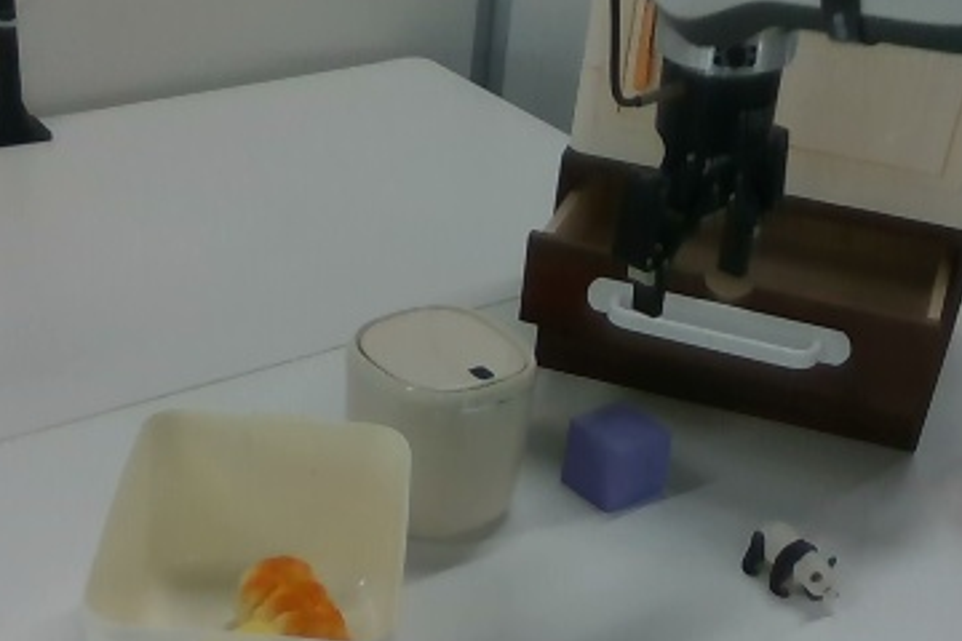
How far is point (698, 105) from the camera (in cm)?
99.5
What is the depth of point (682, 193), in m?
1.03
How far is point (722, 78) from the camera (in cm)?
99.3
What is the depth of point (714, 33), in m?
0.84
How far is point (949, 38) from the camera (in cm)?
73.6
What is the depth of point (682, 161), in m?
1.02
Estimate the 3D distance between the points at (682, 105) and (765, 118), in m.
0.05
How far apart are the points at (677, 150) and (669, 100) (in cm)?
3.2
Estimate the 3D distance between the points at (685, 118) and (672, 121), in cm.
1.1
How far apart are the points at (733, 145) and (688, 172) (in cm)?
3.3
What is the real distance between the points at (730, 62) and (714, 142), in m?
0.05
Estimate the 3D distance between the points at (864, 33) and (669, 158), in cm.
26.3
